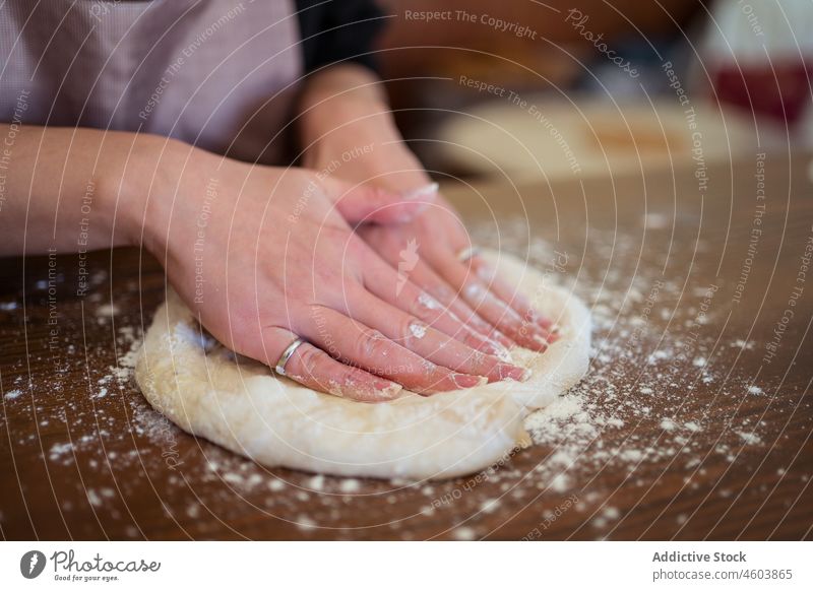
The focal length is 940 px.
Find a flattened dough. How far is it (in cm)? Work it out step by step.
Pixel: (358, 425)
Edge pixels: (153, 404), (583, 374)
Size in the image = √((583 − 153)² + (404 − 374)²) = 431 px
Physical size ≈ 21.0 cm
Distance = focal length × physical size / size in the image = 940 × 21.0 / 431 = 45.8 cm
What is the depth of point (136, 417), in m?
0.472
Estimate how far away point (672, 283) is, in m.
0.613
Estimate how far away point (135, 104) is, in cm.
60.5
